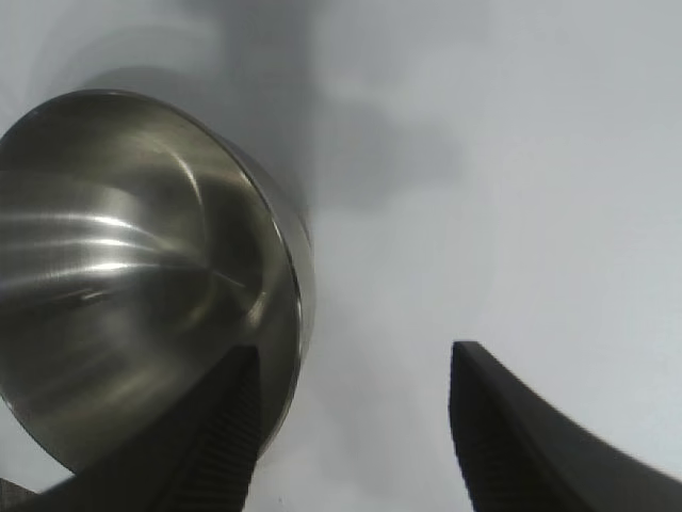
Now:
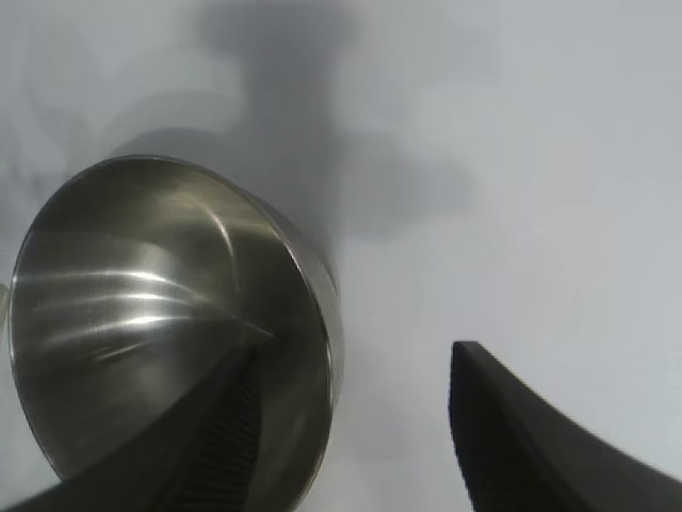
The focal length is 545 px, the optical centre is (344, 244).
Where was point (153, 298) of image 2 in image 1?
[119, 244]
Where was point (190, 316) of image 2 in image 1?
[157, 264]
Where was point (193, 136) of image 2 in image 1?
[160, 74]
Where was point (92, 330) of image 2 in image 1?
[53, 275]
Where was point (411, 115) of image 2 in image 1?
[391, 63]
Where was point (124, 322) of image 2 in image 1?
[87, 268]
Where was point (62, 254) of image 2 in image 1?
[20, 195]
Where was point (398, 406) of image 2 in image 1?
[366, 358]
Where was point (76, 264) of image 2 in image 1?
[35, 206]
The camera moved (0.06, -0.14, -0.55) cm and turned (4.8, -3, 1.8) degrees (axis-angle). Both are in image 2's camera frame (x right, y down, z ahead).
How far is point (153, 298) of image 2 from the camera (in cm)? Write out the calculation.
Same point in image 1: (119, 244)
Lens distortion: small
Corrected for the turn = (119, 244) rotated by (-4.8, 3, -1.8) degrees = (152, 296)
Parallax in y = 296 - 298 = -2 px, too small to triangulate
Depth: about 35.6 cm
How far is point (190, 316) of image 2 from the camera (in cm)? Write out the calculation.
Same point in image 1: (157, 264)
Lens distortion: small
Corrected for the turn = (157, 264) rotated by (-4.8, 3, -1.8) degrees = (189, 315)
Parallax in x = 189 - 190 = -1 px, too small to triangulate
Depth: about 35.8 cm
